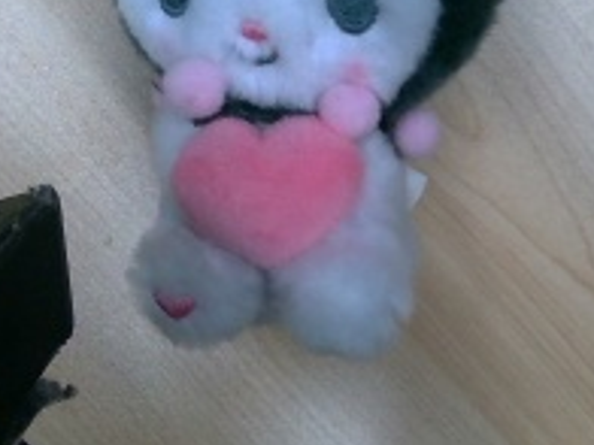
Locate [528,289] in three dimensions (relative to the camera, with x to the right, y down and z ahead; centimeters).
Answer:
(5.6, 1.6, 16.0)

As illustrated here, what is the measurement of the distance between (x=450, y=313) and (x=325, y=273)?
0.216 feet

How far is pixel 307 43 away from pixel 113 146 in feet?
0.223

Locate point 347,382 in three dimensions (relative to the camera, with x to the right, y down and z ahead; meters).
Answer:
(0.012, 0.039, 0.164)

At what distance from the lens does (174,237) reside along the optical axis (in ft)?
0.359

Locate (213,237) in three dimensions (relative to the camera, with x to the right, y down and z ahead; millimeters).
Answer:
(-13, 2, 106)

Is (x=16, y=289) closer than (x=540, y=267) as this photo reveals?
Yes

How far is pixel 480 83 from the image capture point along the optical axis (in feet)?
0.490

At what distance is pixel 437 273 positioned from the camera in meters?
0.158

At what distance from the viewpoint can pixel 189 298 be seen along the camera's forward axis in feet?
0.355

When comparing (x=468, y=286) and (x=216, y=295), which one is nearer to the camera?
(x=216, y=295)

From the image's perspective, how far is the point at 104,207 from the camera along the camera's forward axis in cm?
15.5

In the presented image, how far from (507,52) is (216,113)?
0.076 m

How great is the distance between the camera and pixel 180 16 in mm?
108

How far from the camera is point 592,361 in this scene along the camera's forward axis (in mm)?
163

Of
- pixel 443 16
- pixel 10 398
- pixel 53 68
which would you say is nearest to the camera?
pixel 10 398

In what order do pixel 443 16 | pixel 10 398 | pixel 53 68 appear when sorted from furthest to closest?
pixel 53 68 → pixel 443 16 → pixel 10 398

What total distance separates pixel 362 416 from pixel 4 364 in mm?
105

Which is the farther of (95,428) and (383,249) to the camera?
(95,428)

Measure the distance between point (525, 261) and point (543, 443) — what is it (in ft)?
0.157

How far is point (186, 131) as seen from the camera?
10.9 cm

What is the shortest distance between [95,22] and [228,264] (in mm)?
74

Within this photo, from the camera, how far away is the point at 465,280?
0.159 metres
